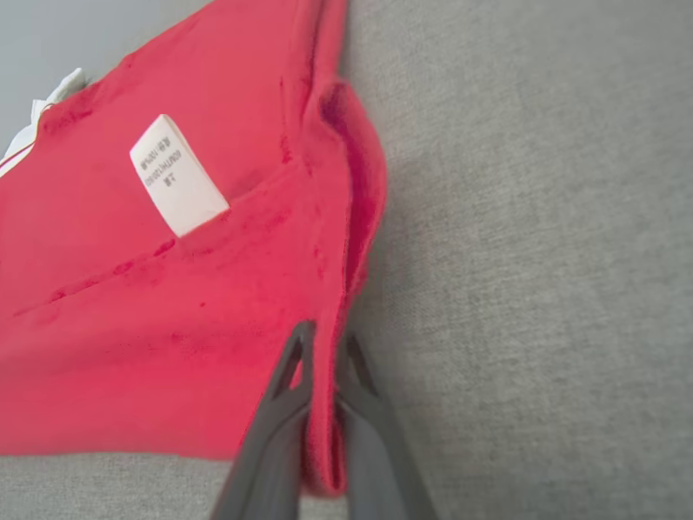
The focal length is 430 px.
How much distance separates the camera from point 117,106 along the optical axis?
243mm

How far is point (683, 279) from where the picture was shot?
83mm

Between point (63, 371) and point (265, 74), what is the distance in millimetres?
147

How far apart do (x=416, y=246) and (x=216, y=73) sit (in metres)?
0.14

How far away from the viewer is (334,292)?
0.10 m

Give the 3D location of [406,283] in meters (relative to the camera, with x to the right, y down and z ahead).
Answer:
(0.015, 0.006, 0.109)

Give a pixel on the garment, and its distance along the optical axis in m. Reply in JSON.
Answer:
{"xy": [155, 294], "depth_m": 0.148}

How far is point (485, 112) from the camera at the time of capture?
0.383ft

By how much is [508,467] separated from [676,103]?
85 mm

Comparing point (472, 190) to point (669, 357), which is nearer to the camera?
point (669, 357)

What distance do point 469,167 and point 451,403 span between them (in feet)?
0.19

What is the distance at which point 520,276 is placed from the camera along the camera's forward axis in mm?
97

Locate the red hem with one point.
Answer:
(324, 417)

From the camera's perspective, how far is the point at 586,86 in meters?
0.11

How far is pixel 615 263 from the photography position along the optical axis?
8.9 centimetres

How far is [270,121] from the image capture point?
155mm

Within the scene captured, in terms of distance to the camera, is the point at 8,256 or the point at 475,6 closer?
the point at 475,6

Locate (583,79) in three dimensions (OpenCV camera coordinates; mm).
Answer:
(57, -44, 107)

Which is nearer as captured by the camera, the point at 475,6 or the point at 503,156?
the point at 503,156
